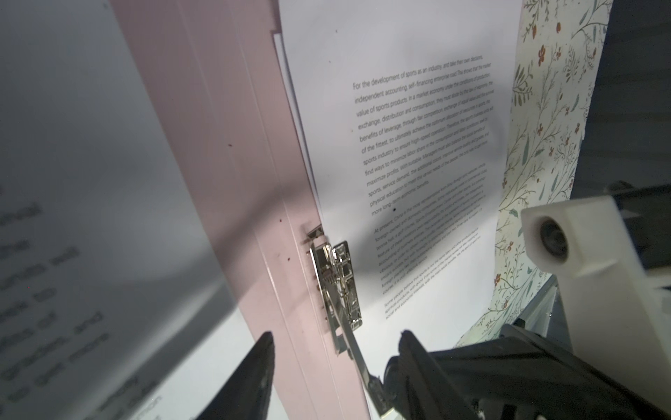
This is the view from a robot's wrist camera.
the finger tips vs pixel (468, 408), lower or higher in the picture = higher
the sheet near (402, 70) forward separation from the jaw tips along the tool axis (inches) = 3.9
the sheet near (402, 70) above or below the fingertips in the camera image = above
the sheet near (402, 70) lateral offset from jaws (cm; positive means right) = 4.2
